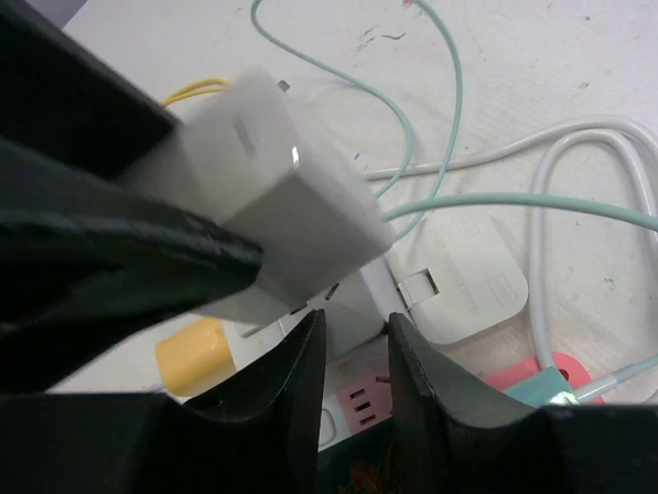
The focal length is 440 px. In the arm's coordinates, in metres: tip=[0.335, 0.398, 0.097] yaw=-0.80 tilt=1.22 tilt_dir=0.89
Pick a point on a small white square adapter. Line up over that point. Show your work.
Small white square adapter: at (250, 165)
Spot straight below the gripper: (360, 325)
Offset right in the picture ≈ 0.001 m
Offset up in the picture ≈ 0.018 m
Picture right, in the arm's axes = (cos(yaw), sin(yaw)) = (cos(-0.80), sin(-0.80)) = (0.697, -0.717)
Picture up, in the arm's axes = (-sin(yaw), cos(yaw)) = (0.717, 0.697)
Move = offset right · picture right + offset up · picture up = 0.001 · (0.697, -0.717) + 0.018 · (0.717, 0.697) = (0.014, 0.012) m
Goal = tip + move = (0.335, 0.398) + (0.014, 0.012) = (0.349, 0.410) m
Length of the move = √(0.014² + 0.012²) = 0.018 m
Lined up already (within 0.02 m)? 0.018 < 0.02, so yes
